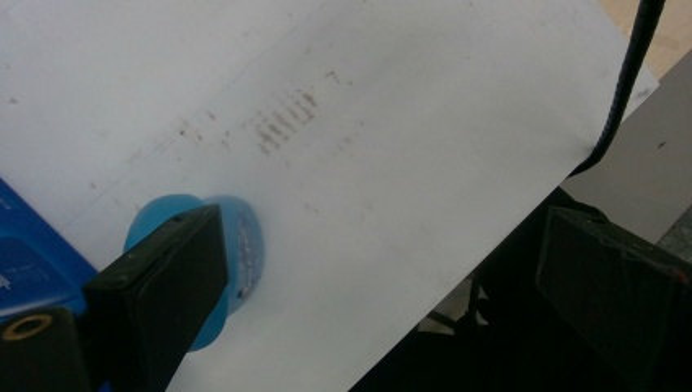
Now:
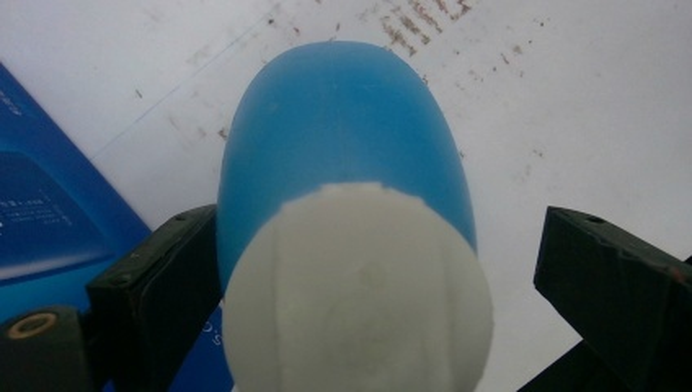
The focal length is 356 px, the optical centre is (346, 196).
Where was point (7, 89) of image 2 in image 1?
[0, 190]
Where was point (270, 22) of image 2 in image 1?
[181, 133]
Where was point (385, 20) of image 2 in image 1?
[259, 127]
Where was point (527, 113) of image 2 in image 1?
[357, 180]
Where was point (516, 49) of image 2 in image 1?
[347, 141]
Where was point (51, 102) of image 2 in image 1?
[30, 194]
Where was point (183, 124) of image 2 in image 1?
[125, 204]
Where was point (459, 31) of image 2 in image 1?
[308, 131]
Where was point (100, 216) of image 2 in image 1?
[67, 271]
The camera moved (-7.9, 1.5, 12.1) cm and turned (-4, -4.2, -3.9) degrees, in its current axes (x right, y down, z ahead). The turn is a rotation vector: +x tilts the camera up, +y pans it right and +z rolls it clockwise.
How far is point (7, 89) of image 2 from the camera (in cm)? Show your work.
Same point in image 1: (0, 190)
Lens distortion: small
Without the rotation = (0, 190) rotated by (4, 4.2, 3.9) degrees = (48, 145)
Parallax in y = 145 − 89 = 56 px
Pixels from centre = 145 − 196 = -51 px
Depth = (focal length × move down − pixels from centre × move ahead) / parallax = (356 × 1.5 − (-51) × 12.1) / 56 = (534 − (-617.1)) / 56 = 1151.1 / 56 = 20.6 cm
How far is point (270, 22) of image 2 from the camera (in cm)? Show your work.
Same point in image 1: (181, 133)
Lens distortion: small
Without the rotation = (181, 133) rotated by (4, 4.2, 3.9) degrees = (215, 99)
Parallax in y = 99 − 22 = 77 px
Pixels from centre = 99 − 196 = -97 px
Depth = (focal length × move down − pixels from centre × move ahead) / parallax = (356 × 1.5 − (-97) × 12.1) / 77 = (534 − (-1173.7)) / 77 = 1707.7 / 77 = 22.2 cm
